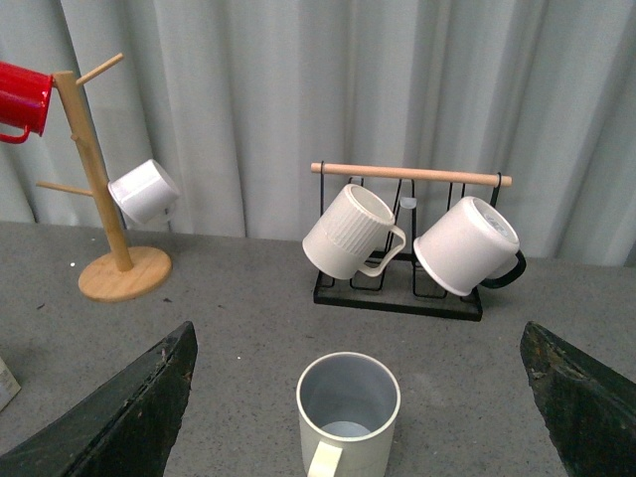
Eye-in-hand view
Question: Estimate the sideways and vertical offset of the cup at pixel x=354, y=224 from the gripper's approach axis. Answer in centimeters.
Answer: 3 cm right, 14 cm down

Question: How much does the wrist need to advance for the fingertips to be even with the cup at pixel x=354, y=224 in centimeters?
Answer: ~34 cm

